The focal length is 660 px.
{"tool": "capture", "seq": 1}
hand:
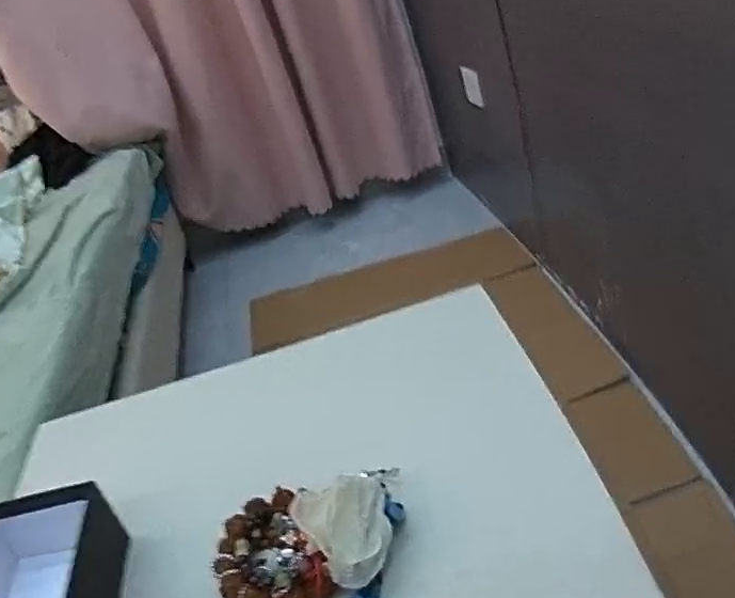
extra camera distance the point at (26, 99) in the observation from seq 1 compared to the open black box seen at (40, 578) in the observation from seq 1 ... 1.05 metres
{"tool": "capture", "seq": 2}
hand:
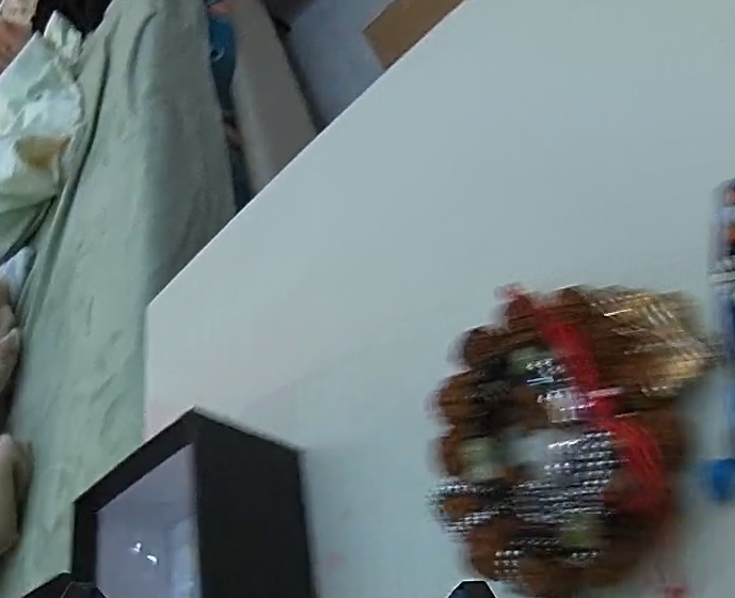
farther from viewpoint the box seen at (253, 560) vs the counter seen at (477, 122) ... The counter
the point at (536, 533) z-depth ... 0.16 metres
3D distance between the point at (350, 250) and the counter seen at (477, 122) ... 0.08 metres
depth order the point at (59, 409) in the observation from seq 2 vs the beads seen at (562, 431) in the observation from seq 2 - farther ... The point at (59, 409) in the observation from seq 2
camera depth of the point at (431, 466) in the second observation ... 0.22 metres
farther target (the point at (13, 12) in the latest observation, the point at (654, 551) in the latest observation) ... The point at (13, 12) in the latest observation
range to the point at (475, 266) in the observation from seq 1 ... 1.52 metres
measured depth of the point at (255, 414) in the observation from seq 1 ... 0.51 metres
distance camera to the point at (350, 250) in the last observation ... 0.31 metres
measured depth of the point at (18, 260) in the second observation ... 0.77 metres
